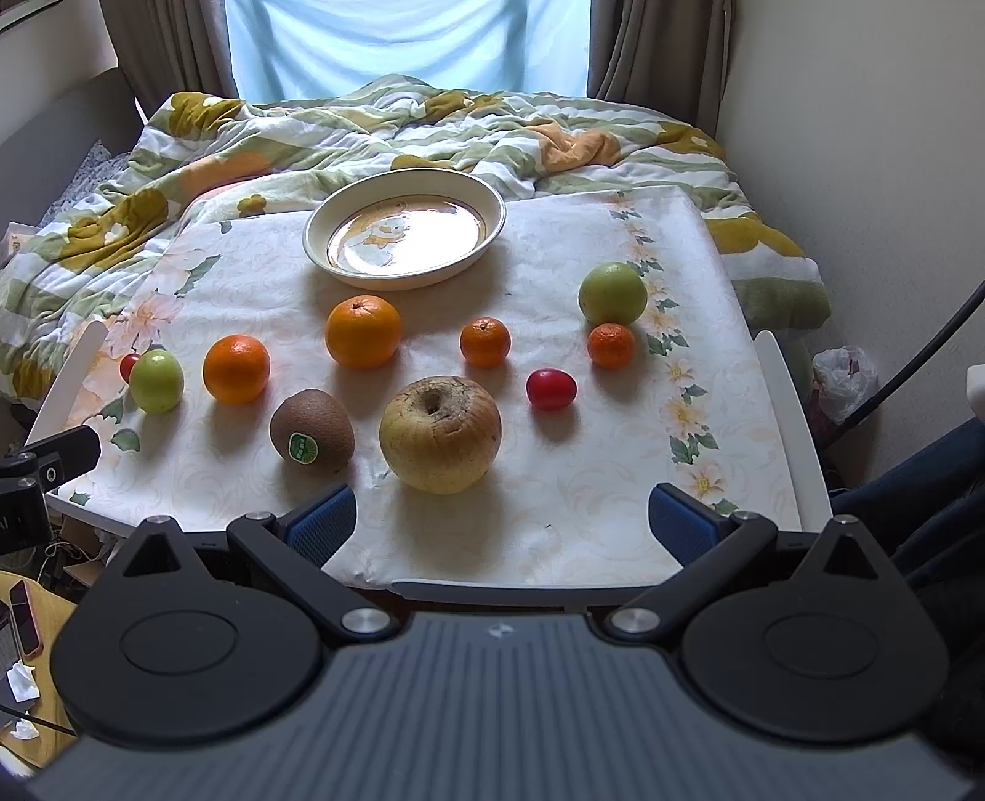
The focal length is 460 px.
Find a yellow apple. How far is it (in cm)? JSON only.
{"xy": [439, 435], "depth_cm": 24.1}
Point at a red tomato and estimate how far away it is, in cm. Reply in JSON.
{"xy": [551, 389], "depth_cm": 31.1}
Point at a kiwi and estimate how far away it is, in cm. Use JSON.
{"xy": [311, 432], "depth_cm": 26.6}
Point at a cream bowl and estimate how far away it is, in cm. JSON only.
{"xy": [405, 228], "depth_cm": 44.9}
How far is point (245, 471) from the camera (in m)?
0.286
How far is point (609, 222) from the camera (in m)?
0.467
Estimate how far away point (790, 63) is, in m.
0.738
